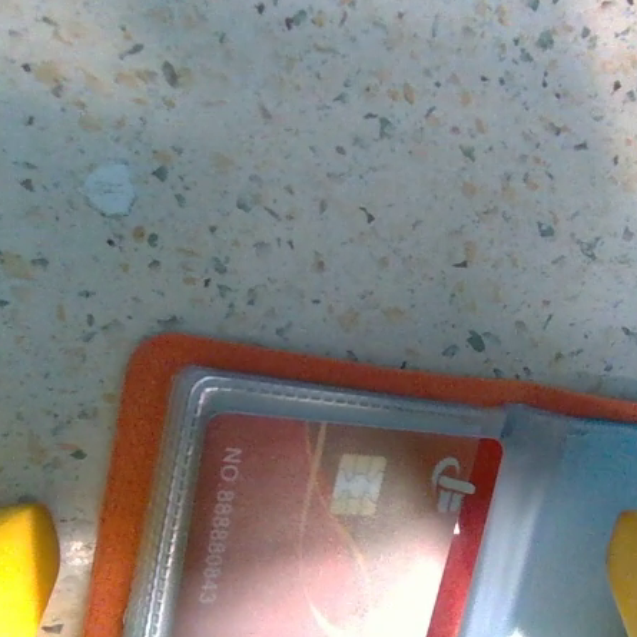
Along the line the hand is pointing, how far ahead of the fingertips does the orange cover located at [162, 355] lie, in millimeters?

13 millimeters

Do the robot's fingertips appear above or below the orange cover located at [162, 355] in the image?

below

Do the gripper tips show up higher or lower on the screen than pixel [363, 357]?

lower

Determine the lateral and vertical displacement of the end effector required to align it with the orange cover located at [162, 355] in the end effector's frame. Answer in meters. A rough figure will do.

left by 0.03 meters; up by 0.03 meters

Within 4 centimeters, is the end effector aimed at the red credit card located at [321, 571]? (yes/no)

yes

